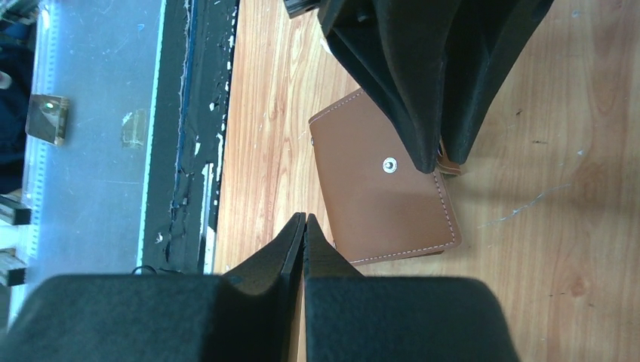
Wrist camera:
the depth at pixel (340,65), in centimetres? About 23.4 centimetres.
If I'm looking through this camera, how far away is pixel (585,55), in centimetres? The camera is 15.6 centimetres from pixel (585,55).
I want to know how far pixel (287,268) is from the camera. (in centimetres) That's 8.3 centimetres.
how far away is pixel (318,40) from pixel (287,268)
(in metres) The distance is about 0.209 metres.
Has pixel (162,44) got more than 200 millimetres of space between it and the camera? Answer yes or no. yes
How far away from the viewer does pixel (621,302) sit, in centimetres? 14.4 centimetres.
